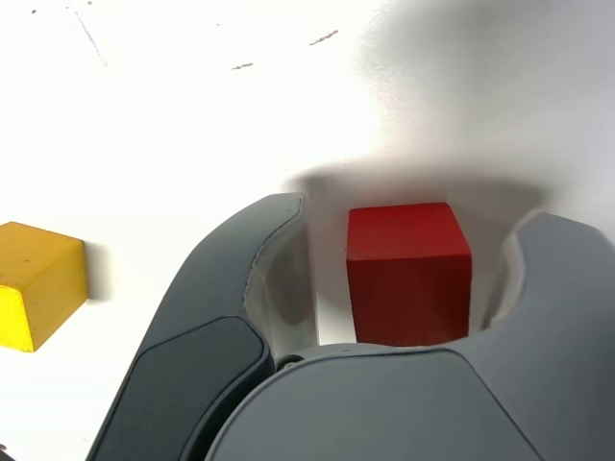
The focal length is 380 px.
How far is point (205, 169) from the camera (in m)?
0.159
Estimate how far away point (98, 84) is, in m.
0.147
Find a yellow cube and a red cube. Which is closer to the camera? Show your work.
Yellow cube: at (34, 284), depth ≈ 16.0 cm
Red cube: at (409, 270), depth ≈ 11.7 cm
Compare the depths: 11.7 < 16.0
Closer to the camera: red cube
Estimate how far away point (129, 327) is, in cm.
21.4
